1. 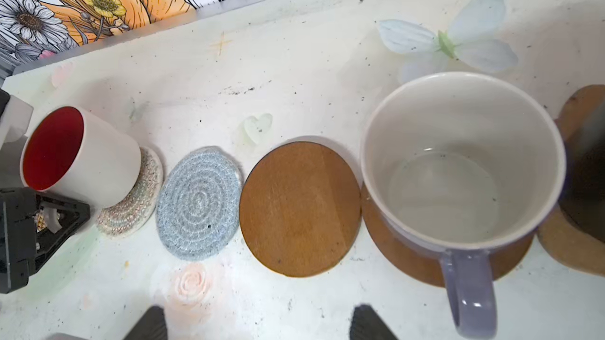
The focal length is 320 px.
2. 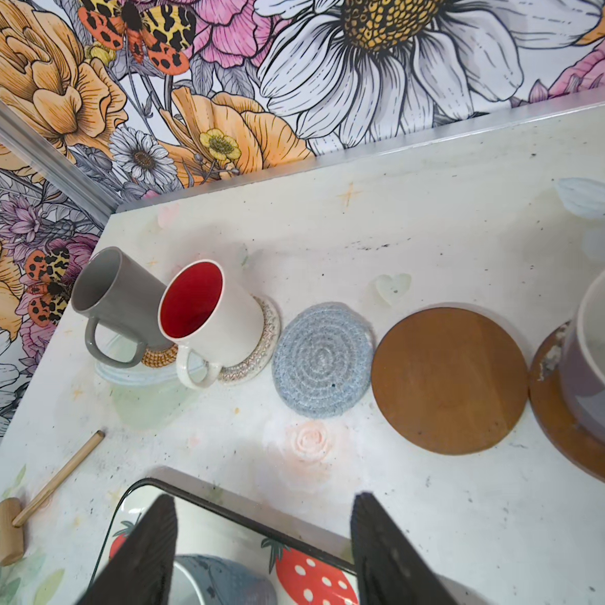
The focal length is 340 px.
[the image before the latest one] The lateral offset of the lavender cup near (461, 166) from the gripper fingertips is 15 cm right.
